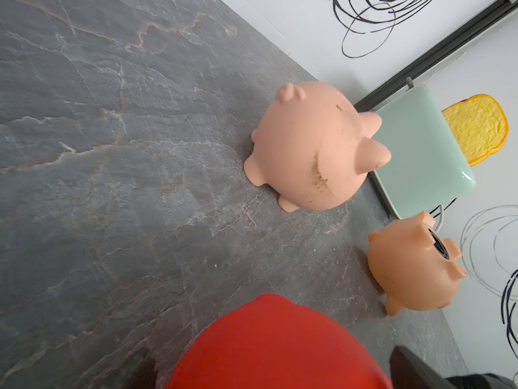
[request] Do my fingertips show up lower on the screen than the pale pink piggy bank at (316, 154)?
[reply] yes
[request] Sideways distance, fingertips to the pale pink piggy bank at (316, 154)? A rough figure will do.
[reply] 4cm right
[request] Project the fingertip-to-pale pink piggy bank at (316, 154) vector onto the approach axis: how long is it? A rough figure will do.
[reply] 14cm
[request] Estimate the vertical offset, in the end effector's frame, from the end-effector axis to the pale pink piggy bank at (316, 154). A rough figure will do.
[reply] 3cm up
